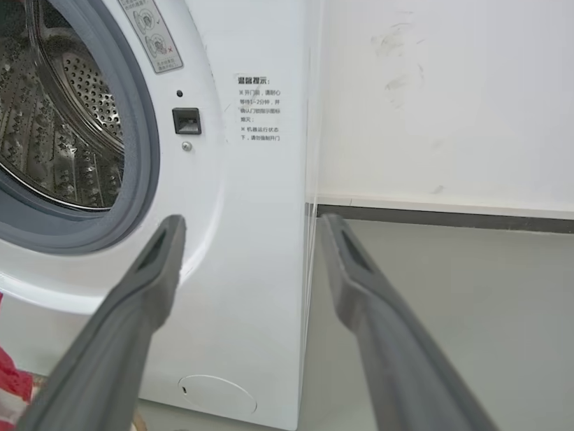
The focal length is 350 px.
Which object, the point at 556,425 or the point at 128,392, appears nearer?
the point at 128,392

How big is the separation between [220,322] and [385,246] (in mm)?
616

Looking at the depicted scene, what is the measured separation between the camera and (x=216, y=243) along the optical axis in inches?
12.54

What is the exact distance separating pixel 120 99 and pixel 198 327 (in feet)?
0.861

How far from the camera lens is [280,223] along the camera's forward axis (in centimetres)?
29.9

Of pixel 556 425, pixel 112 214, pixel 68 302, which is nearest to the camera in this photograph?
pixel 112 214

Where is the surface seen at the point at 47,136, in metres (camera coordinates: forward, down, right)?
(0.632, -0.158, -0.479)

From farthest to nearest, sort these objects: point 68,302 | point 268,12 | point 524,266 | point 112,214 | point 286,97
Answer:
point 524,266 → point 68,302 → point 112,214 → point 286,97 → point 268,12

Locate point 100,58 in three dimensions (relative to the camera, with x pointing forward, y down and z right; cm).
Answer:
(25.1, -12.4, -14.6)

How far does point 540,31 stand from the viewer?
2.326 ft

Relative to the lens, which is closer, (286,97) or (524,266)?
(286,97)

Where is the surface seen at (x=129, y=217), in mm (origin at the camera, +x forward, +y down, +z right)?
(340, 2, -162)

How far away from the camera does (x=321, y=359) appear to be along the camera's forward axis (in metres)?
0.637

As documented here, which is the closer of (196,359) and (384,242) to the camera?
(196,359)

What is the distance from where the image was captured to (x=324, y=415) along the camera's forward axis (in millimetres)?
556

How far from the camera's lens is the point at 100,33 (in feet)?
0.795

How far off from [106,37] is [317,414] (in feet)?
1.897

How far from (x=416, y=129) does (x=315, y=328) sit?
1.694 ft

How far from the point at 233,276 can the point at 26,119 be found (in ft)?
1.862

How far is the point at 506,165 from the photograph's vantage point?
2.839 ft

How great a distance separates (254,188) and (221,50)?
10.7cm

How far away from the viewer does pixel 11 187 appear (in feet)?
1.438

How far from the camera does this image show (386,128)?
0.856 meters
